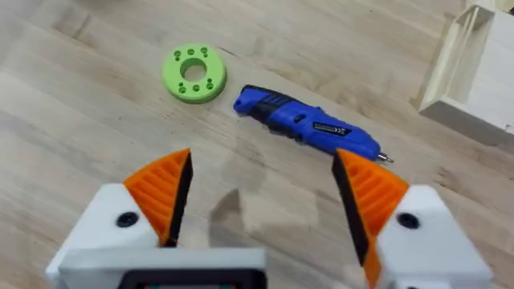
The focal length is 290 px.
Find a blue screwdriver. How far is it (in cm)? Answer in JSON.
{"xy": [295, 120], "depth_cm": 38.9}
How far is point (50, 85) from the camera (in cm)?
42.2
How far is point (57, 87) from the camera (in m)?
0.421
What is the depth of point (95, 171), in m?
0.395
